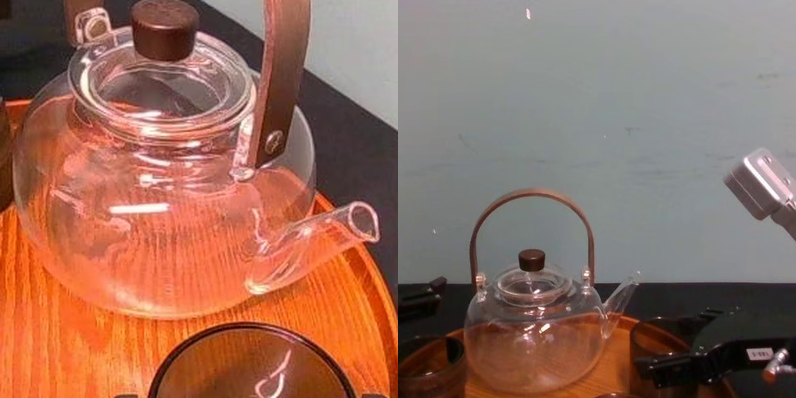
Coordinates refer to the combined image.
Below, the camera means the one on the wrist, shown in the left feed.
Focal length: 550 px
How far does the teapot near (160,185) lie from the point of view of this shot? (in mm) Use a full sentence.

From the viewpoint of this photo, the teapot near (160,185) is 216 mm away.

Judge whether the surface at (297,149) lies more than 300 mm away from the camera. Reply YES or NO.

NO

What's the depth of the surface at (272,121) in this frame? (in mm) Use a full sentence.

The image puts the surface at (272,121) at a depth of 197 mm.

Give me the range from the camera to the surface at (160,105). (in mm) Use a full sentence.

Seen from the camera, the surface at (160,105) lies at a depth of 224 mm.

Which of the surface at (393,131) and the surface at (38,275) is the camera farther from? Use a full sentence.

As for the surface at (393,131) and the surface at (38,275), the farther away is the surface at (393,131).

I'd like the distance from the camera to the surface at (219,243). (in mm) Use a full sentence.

The surface at (219,243) appears at a camera distance of 222 mm.

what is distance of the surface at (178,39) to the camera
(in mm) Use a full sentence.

The camera sees the surface at (178,39) at a depth of 218 mm.

